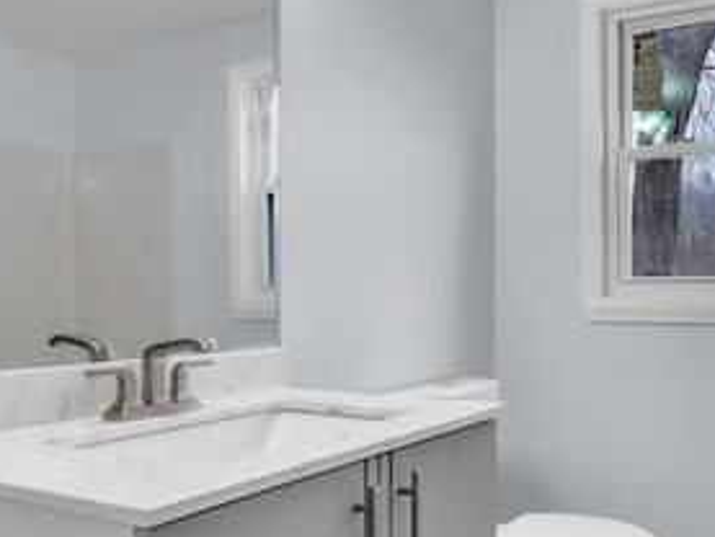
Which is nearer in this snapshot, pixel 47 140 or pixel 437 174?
pixel 47 140

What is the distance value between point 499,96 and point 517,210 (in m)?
0.42

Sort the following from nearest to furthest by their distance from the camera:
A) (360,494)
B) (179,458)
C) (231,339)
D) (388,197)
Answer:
(360,494) → (179,458) → (231,339) → (388,197)

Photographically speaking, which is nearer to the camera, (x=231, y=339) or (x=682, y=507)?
(x=231, y=339)

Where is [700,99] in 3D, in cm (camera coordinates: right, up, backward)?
(113, 56, -232)

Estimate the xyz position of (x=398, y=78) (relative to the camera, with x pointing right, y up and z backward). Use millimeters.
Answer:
(134, 545, -2213)

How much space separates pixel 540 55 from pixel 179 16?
4.51 feet

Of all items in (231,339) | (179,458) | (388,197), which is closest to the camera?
(179,458)

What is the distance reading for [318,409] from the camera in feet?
5.03

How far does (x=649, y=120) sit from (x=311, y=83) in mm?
1195

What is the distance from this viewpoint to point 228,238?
173cm

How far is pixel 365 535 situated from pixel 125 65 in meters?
0.98

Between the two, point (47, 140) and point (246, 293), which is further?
point (246, 293)

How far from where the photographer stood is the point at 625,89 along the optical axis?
2.46 m

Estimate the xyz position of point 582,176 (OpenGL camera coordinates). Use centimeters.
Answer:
(76, 31, -245)

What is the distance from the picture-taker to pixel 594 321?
241 centimetres

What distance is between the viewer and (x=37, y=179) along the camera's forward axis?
141 centimetres

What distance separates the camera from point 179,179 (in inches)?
64.5

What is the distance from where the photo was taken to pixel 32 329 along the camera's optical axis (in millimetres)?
1400

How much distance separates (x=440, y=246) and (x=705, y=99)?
1.00 m

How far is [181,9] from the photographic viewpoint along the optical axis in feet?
5.45

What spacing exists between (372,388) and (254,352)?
0.47m

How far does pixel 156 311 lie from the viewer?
5.19ft
